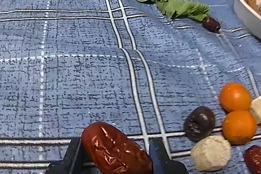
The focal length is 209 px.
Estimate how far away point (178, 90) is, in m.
0.17
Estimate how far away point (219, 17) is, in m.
0.30
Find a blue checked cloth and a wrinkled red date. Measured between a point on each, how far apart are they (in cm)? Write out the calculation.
Blue checked cloth: at (50, 65), depth ≈ 16.1 cm
Wrinkled red date: at (118, 161), depth ≈ 10.4 cm
Offset in the image plane ≈ 7.8 cm
Depth offset = 16.1 - 10.4 = 5.7 cm
Total distance = √(offset in the image plane² + depth offset²) = √(7.8² + 5.7²) = 9.7 cm
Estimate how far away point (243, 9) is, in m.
0.28
